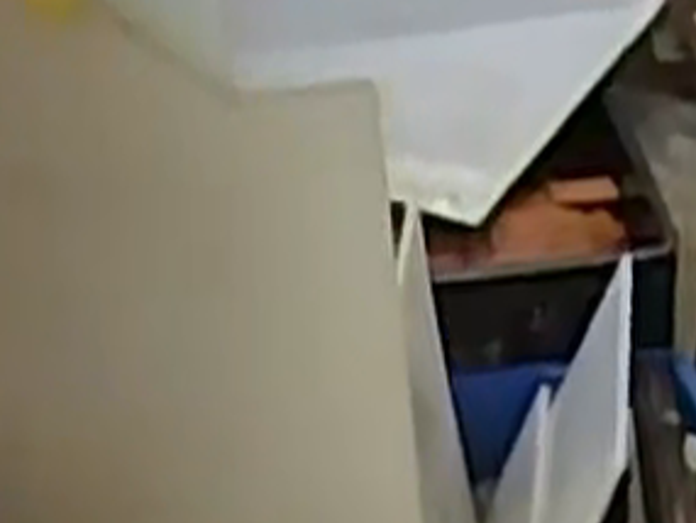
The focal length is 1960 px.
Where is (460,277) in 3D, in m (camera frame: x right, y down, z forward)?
(0.125, 0.018, 2.232)

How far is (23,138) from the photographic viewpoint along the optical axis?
70.3 centimetres

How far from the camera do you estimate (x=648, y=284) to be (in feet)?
7.742

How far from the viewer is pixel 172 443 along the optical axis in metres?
0.974

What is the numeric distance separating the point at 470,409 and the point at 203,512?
113.4 centimetres

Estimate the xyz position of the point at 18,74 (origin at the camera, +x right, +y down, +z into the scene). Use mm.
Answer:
(-114, -65, 670)

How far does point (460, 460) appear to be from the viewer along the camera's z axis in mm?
2139

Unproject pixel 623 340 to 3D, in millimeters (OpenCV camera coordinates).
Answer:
(312, 90, 2276)

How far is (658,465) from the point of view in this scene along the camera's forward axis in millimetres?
1996

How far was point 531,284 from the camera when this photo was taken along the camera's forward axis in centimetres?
223.8

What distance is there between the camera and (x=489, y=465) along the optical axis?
7.154 feet

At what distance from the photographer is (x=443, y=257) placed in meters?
2.294

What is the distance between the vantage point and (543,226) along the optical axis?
235.1cm
